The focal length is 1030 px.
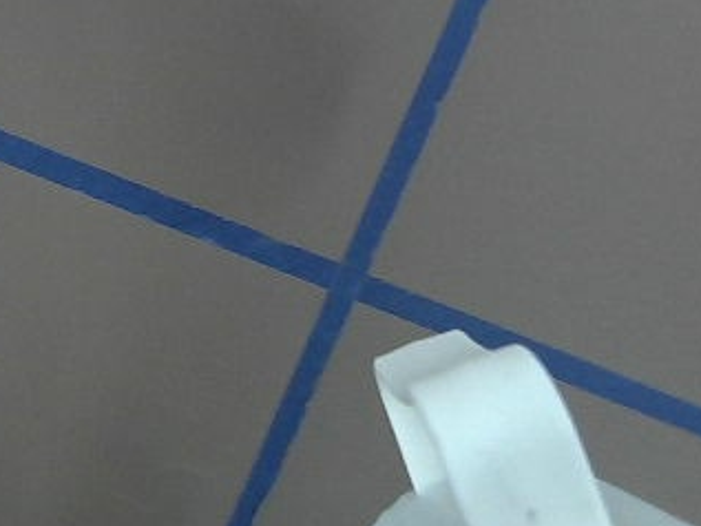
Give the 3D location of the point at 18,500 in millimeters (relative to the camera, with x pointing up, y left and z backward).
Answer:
(-83, 115, -354)

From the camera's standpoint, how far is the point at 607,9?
0.345m

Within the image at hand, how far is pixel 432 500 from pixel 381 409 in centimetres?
19.1

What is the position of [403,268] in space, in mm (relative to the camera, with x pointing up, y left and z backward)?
(-2, -18, -354)

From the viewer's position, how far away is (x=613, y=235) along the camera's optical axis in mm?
360

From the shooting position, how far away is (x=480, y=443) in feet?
0.479

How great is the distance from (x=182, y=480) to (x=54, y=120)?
0.132 meters

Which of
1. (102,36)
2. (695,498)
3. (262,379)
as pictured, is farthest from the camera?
(695,498)

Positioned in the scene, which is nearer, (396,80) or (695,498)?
(396,80)

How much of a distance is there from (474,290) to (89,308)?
5.19 inches

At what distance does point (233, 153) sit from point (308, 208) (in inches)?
1.24

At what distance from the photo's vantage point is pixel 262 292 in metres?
0.350

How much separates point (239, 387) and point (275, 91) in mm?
102

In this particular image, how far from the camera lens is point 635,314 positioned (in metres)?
0.366

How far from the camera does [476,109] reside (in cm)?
34.7

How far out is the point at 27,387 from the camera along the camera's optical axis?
0.347 m

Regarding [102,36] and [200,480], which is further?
[200,480]

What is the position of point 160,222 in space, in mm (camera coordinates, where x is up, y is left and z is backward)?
(14, 64, -342)

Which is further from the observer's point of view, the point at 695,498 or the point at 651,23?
the point at 695,498

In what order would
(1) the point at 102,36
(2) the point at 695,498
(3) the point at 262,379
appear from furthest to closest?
(2) the point at 695,498 → (3) the point at 262,379 → (1) the point at 102,36

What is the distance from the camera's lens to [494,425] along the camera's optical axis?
0.146m

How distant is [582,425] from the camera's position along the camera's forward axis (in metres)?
0.372

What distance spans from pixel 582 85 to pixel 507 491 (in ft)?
0.756
